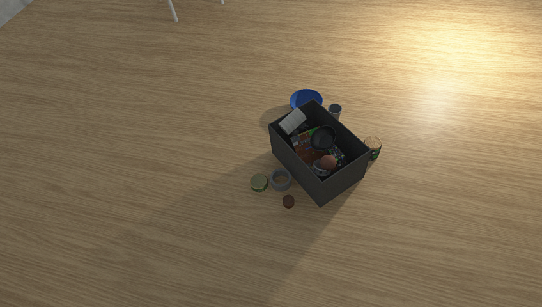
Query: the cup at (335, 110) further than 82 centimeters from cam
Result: yes
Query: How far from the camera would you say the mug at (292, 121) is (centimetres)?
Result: 140
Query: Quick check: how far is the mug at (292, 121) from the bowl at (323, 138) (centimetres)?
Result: 16
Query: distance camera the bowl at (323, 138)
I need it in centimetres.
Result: 143
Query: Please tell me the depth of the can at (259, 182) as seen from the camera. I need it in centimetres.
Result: 148
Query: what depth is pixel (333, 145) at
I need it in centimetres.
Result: 140
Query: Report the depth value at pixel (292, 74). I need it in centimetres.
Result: 193
